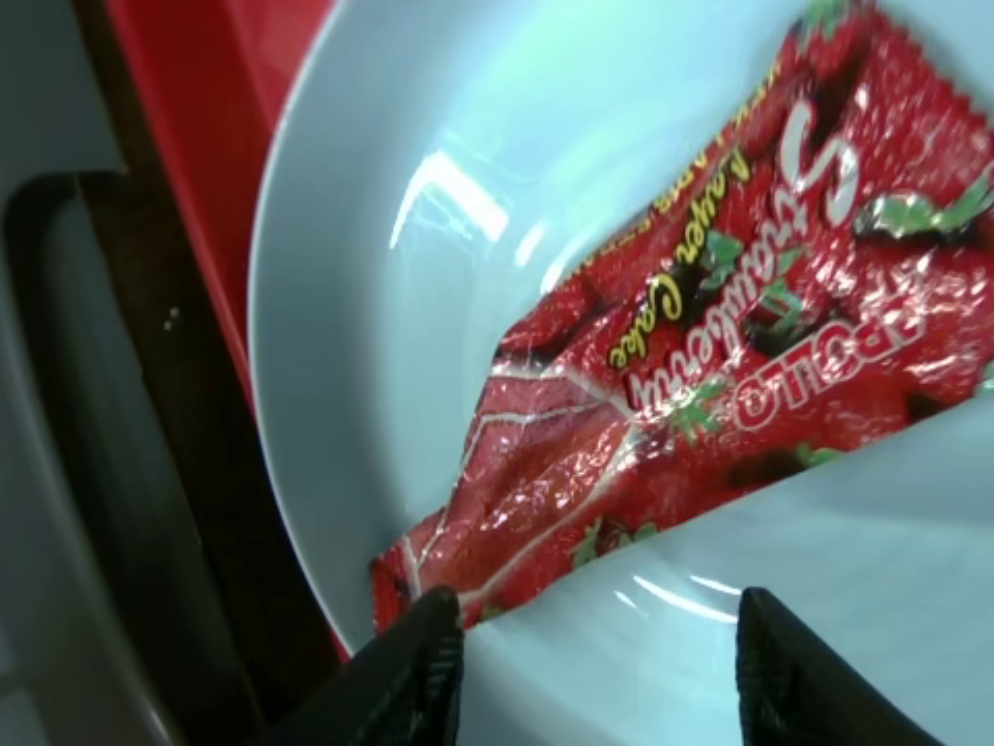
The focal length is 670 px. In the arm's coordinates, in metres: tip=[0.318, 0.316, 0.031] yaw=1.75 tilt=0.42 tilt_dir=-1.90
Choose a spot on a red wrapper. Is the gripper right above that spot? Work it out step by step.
Red wrapper: at (856, 272)
Spot straight below the gripper: (647, 545)
Gap right in the image ≈ 0.030 m
Gap up in the image ≈ 0.048 m
Image right, in the arm's axes = (cos(yaw), sin(yaw)) = (cos(1.75), sin(1.75)) = (-0.178, 0.984)
Image up, in the arm's axes = (-sin(yaw), cos(yaw)) = (-0.984, -0.178)
Move = gap right × image right + gap up × image up = 0.030 × (-0.178, 0.984) + 0.048 × (-0.984, -0.178) = (-0.053, 0.021) m
Goal = tip + move = (0.318, 0.316) + (-0.053, 0.021) = (0.265, 0.337) m
Distance to move = √((-0.053)² + 0.021²) = 0.057 m
Lined up (within 0.02 m)? 0.057 ≥ 0.02, so no
